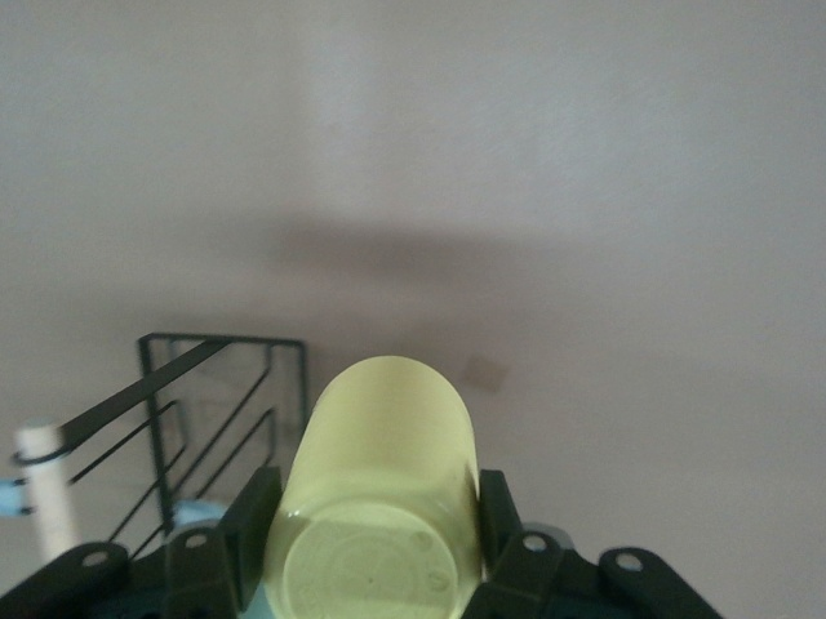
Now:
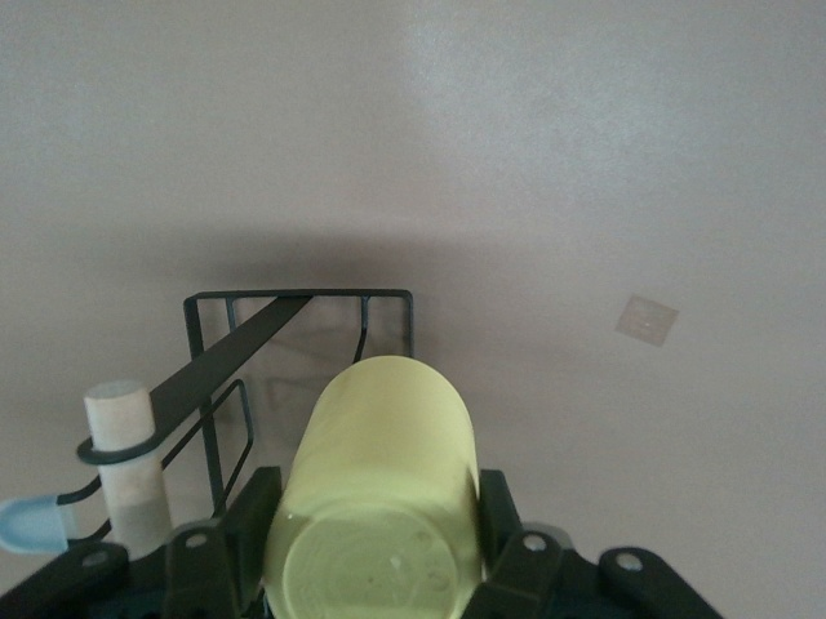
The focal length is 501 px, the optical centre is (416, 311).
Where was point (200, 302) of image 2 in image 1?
[151, 341]
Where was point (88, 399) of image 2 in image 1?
[23, 425]
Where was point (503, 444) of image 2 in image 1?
hidden
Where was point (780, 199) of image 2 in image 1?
[583, 287]
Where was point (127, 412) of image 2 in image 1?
[42, 437]
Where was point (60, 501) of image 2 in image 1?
[16, 483]
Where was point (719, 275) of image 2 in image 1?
[539, 342]
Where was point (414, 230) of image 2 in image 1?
[306, 296]
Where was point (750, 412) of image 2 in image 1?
[569, 450]
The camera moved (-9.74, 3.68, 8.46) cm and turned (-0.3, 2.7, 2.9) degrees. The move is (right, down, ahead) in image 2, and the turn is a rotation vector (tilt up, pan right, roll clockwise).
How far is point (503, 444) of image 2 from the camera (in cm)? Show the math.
Same point in image 1: hidden, so can't triangulate
Depth by eye ~ 30.9 cm
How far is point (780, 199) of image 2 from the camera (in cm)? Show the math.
Same point in image 1: (583, 287)
Lens distortion: small
Without the rotation = (583, 287) rotated by (0.3, -2.7, -2.9) degrees = (556, 277)
Shift in x = 556 - 780 = -224 px
Pixels from centre = 556 - 416 = 140 px
Depth = (focal length * move right - pixels from centre * move ahead) / shift = (501 * (-9.74) - 140 * 8.46) / (-224) = (-4879.74 - 1184.4) / (-224) = -6064.14 / (-224) = 27.1 cm
